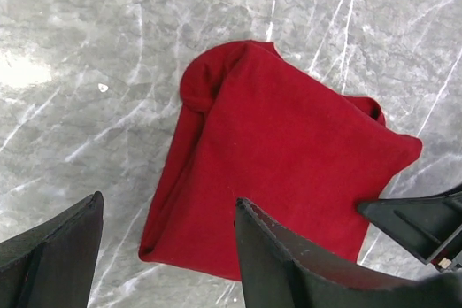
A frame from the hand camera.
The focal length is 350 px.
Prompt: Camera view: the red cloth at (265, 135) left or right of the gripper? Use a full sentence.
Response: The lateral correction needed for the red cloth at (265, 135) is to the right.

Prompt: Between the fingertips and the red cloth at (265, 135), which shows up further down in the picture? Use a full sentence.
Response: The fingertips are further down in the picture.

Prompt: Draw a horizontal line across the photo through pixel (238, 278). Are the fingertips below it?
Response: No.

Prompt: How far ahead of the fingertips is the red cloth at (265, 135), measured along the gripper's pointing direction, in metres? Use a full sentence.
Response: The axial distance from the jaws to the red cloth at (265, 135) is 0.132 m.

